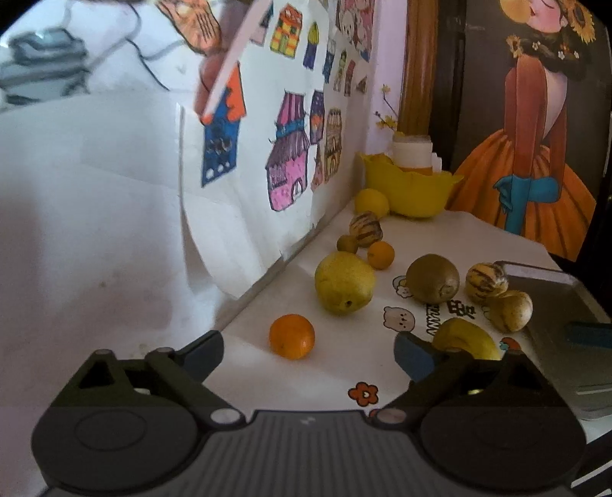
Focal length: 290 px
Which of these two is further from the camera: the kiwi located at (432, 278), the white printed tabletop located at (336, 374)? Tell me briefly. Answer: The kiwi.
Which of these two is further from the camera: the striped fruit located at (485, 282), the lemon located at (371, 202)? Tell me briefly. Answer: The lemon.
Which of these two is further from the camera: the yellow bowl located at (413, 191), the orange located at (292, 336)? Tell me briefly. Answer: The yellow bowl.
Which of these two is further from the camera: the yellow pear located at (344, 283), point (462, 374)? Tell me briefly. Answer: The yellow pear located at (344, 283).
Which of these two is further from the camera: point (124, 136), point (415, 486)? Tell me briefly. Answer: Point (124, 136).
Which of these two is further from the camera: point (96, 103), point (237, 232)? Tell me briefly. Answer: Point (237, 232).
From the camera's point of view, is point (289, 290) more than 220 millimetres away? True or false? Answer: true
